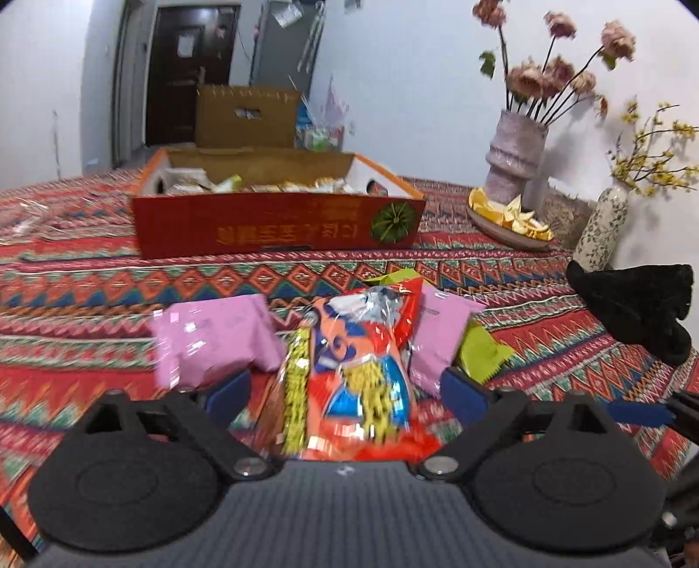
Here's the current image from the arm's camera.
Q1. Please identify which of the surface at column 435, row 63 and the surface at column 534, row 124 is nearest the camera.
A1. The surface at column 534, row 124

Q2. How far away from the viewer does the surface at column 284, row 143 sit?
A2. ~1112 millimeters

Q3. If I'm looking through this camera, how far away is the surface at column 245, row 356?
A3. ~197 millimeters

